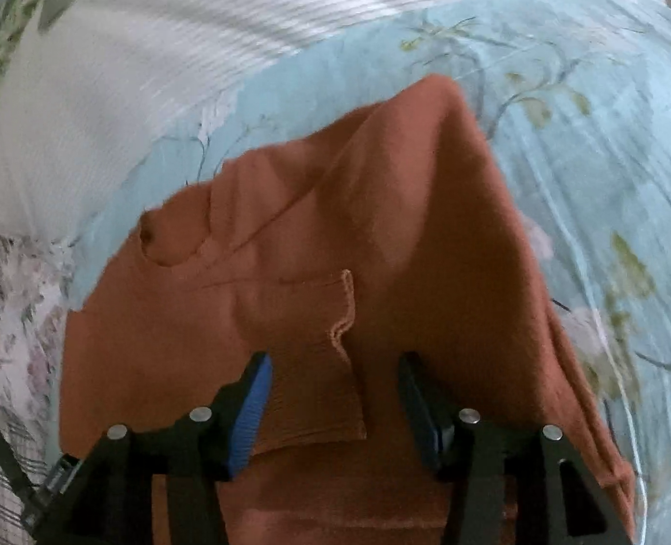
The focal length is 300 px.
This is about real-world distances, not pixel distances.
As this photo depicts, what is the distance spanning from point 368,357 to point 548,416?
7.9 centimetres

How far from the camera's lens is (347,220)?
0.475ft

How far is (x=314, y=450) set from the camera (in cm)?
11.8

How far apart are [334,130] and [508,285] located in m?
0.14

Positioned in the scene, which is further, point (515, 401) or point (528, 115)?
point (528, 115)

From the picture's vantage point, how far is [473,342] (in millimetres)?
98

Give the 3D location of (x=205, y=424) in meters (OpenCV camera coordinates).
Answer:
(-0.038, 0.043, 0.071)

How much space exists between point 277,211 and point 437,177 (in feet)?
0.32

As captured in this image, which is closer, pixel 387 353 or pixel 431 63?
pixel 387 353

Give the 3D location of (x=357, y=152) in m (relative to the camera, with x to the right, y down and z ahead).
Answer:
(0.011, -0.062, 0.145)

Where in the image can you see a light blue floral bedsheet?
(626,156)

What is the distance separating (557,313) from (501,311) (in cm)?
3.7

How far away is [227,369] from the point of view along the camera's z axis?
5.97 inches

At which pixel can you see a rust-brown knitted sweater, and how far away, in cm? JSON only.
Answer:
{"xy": [385, 235], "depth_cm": 13.2}

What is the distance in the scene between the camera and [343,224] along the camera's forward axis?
0.15 meters

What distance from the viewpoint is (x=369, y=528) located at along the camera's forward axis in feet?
0.28

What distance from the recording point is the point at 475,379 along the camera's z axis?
3.71 inches

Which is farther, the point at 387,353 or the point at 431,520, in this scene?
the point at 387,353

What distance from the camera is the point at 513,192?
12.7cm
